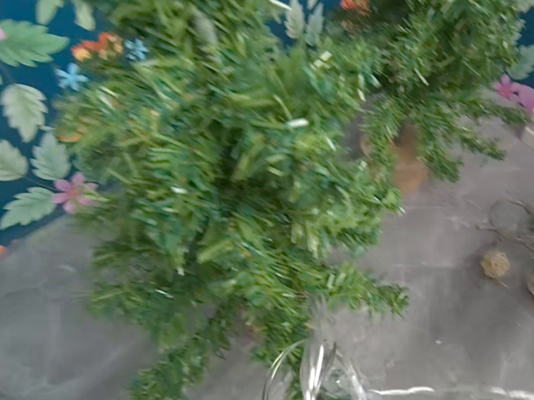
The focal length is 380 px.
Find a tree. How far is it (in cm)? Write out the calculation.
Location: (210, 127)
Edge pixels: (80, 166), (358, 110)
Apparent span = sqrt((358 - 80)^2 + (166 - 110)^2) = 284 px
Actual span ≈ 16.6 cm
Distance from the camera = focal length * actual span / apparent span = 380 * 16.6 / 284 = 22.2 cm
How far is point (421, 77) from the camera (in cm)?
39.1
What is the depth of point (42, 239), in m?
0.54
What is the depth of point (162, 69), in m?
0.21
